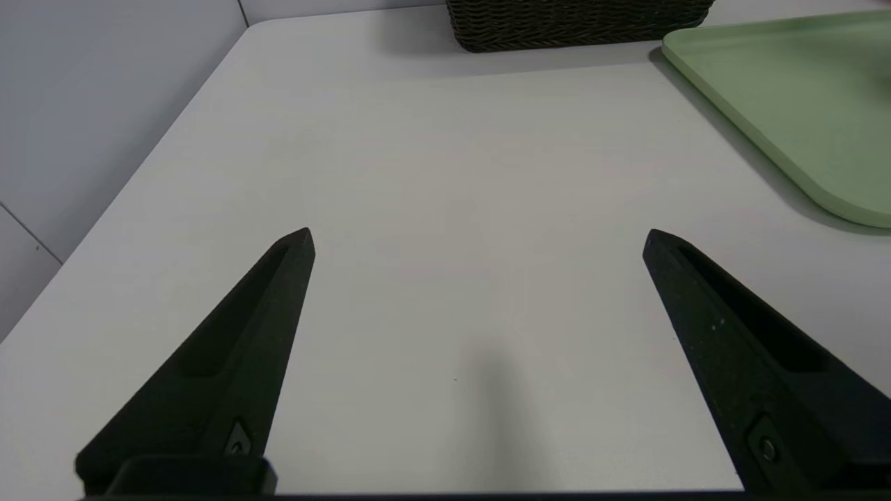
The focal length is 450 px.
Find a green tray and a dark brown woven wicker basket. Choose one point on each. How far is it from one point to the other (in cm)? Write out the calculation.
Green tray: at (790, 74), depth ~ 35.8 cm
Dark brown woven wicker basket: at (496, 25), depth ~ 41.3 cm
Offset in the image plane ~ 24.0 cm
Depth offset = 41.3 - 35.8 = 5.5 cm
Total distance = sqrt(offset in the image plane**2 + depth offset**2) = sqrt(24.0**2 + 5.5**2) = 24.6 cm
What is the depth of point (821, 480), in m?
0.07
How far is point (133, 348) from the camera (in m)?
0.22
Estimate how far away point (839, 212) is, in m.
0.24
